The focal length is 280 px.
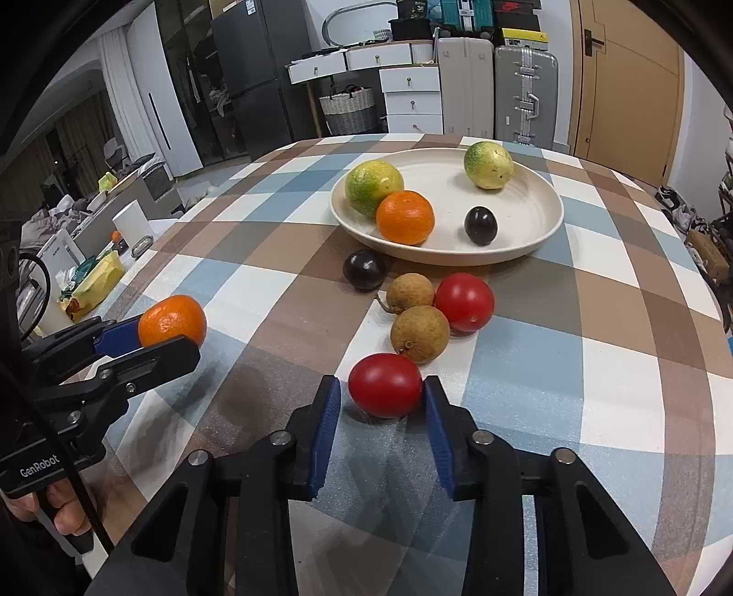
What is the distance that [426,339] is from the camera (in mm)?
125

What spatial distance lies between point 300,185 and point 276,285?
0.186 m

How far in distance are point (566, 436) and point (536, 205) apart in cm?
19.8

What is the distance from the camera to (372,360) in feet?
0.382

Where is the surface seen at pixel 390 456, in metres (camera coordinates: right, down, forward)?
(0.004, 0.062, 0.115)

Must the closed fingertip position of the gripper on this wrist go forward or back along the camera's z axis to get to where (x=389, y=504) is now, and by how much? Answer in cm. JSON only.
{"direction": "back", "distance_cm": 2.8}

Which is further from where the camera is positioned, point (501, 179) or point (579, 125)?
point (579, 125)

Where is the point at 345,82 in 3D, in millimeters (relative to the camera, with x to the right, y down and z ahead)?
(-254, -1730, 1517)

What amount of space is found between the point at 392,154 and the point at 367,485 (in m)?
0.300

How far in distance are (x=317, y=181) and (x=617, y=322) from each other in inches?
13.46

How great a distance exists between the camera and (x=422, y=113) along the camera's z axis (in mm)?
1313

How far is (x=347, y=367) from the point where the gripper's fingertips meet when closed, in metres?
0.028

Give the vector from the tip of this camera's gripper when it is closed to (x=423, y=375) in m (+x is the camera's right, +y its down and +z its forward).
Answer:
(0.021, -0.007, 0.009)

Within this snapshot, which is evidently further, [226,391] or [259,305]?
[259,305]

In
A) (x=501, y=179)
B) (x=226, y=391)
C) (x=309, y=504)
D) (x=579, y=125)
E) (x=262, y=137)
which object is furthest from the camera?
(x=262, y=137)

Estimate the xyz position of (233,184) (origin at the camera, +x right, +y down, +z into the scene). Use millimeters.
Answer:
(-240, -218, 379)

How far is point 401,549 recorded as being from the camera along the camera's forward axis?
3.42 inches

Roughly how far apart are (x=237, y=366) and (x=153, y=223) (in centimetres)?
81.6

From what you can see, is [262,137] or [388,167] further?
[262,137]

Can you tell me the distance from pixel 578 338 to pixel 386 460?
0.418 feet

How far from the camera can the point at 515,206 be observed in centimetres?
22.1

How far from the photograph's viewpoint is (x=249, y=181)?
0.371m

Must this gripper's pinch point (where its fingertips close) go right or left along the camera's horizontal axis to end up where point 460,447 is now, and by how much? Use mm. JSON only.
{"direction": "right", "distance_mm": 23}

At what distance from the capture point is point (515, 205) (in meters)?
0.222

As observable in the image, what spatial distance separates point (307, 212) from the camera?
0.265 metres

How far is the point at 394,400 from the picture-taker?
4.33 inches

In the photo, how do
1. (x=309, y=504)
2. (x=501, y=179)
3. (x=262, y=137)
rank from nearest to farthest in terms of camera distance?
(x=309, y=504)
(x=501, y=179)
(x=262, y=137)
